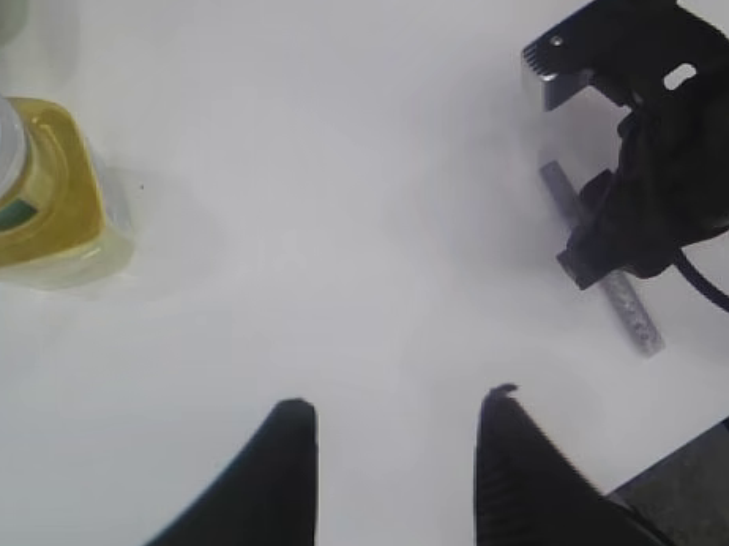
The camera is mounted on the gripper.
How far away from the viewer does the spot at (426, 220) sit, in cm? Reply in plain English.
About 44.6 cm.

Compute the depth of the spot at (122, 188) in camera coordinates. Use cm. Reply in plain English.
That's 41.8 cm.

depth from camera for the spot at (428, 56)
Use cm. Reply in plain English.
It's 45.3 cm away.

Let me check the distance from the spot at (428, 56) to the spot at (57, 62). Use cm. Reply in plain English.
It's about 20.4 cm.

